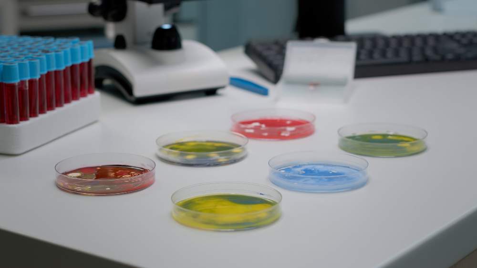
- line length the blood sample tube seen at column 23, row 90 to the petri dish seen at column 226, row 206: 255 mm
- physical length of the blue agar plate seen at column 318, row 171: 88 mm
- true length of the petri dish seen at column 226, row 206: 90 mm
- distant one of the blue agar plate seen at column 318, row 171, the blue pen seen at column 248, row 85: The blue pen
